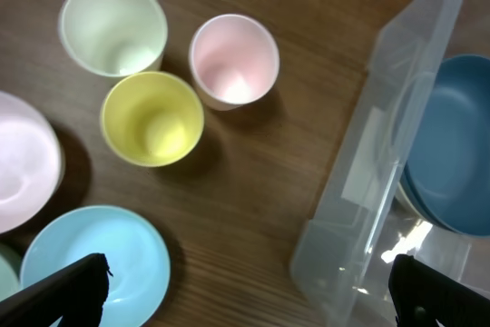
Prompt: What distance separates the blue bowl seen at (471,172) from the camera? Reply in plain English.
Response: The blue bowl seen at (471,172) lies at roughly 37.8 cm from the camera.

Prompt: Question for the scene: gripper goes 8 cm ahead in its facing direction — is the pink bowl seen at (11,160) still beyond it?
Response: yes

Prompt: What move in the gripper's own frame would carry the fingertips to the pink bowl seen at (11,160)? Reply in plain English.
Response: The TCP reaches the pink bowl seen at (11,160) after a tool-frame translation of 22.9 cm left, 4.7 cm down and 18.0 cm forward.

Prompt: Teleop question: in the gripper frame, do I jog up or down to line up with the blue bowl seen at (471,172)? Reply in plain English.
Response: In the gripper's own frame, the vertical direction toward the blue bowl seen at (471,172) is down.

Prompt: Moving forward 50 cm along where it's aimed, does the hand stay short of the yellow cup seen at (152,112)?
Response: no

